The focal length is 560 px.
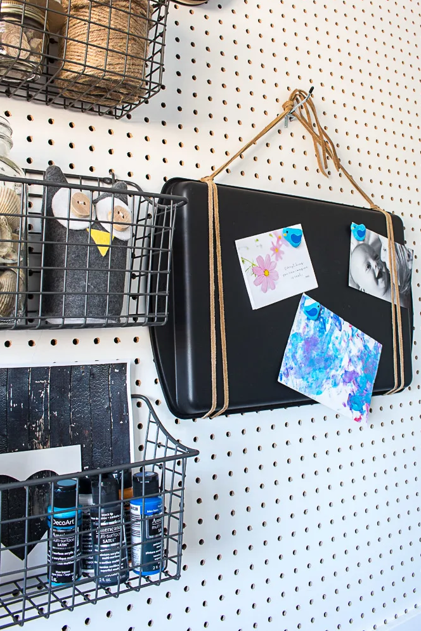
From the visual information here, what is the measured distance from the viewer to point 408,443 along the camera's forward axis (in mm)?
1193

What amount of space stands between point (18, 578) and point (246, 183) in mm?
676

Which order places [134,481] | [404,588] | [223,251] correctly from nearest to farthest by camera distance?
[134,481] < [223,251] < [404,588]

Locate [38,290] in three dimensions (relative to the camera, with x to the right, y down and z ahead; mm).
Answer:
(-210, -30, 689)

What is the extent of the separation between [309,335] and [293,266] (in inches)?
4.6

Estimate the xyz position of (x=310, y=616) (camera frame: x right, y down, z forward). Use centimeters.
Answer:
(18, 54, 101)

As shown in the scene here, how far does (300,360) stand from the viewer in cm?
92

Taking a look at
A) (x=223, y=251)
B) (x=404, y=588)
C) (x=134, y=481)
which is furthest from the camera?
(x=404, y=588)

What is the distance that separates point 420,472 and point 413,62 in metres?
0.91

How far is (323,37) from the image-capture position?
43.5 inches

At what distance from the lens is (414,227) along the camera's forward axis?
124cm

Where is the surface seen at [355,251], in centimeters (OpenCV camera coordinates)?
(26, -12, 102)

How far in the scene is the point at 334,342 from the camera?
3.20 ft

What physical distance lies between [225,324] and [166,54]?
0.43 meters

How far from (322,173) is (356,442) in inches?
20.5

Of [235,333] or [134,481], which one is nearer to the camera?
[134,481]

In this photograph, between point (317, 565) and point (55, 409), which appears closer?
point (55, 409)

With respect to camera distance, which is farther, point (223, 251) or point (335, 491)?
point (335, 491)

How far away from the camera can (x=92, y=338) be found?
0.77 metres

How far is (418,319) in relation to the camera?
123 centimetres

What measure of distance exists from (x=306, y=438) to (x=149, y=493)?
1.39 feet

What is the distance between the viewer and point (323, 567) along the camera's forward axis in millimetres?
1034

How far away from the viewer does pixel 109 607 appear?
0.77 metres
